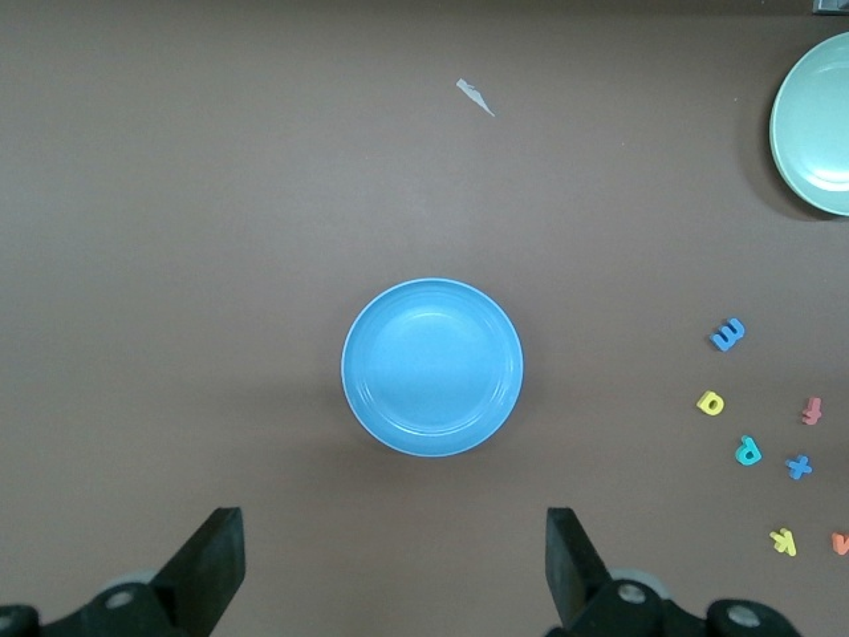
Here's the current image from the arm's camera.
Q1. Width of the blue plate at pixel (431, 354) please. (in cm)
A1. Looks like 19.8 cm.

